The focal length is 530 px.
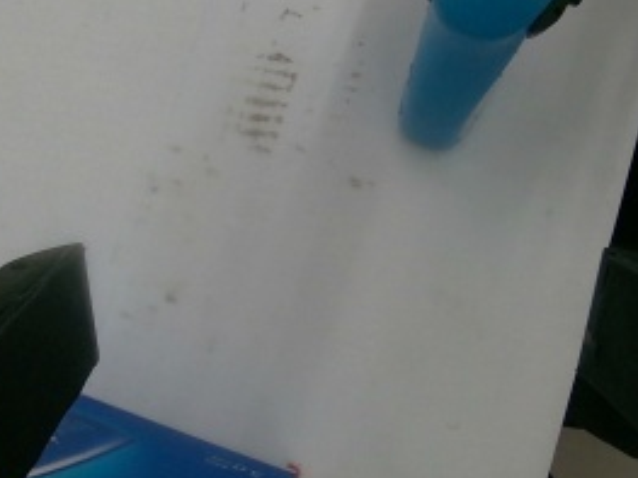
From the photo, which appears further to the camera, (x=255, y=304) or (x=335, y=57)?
(x=335, y=57)

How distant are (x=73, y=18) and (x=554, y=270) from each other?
1.238 feet

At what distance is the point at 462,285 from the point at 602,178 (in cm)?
11.2

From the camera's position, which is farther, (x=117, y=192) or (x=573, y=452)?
(x=573, y=452)

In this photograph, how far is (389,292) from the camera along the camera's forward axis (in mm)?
340

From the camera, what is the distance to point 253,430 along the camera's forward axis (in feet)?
1.084

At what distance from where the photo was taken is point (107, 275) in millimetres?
349

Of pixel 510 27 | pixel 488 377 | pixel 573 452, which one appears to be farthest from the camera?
pixel 573 452

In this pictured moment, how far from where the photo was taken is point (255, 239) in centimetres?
34.8

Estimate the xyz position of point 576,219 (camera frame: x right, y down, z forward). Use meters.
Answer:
(0.161, -0.012, 0.342)

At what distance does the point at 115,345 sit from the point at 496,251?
256 millimetres

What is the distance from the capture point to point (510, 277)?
33.8 centimetres

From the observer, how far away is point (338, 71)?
363 mm

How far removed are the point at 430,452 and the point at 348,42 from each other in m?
0.273

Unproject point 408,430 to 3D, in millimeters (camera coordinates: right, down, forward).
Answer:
(55, 119, 327)

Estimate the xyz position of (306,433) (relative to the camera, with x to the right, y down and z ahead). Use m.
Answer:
(-0.008, 0.122, 0.329)

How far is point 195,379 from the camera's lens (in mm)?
337

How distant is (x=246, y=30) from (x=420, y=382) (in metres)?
0.265

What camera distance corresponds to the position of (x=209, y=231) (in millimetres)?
350

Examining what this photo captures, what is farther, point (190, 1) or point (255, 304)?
point (190, 1)

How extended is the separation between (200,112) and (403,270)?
17.6 cm

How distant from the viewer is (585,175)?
34.6 centimetres

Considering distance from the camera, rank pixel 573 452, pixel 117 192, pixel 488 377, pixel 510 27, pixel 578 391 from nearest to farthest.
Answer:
pixel 510 27 < pixel 488 377 < pixel 117 192 < pixel 578 391 < pixel 573 452
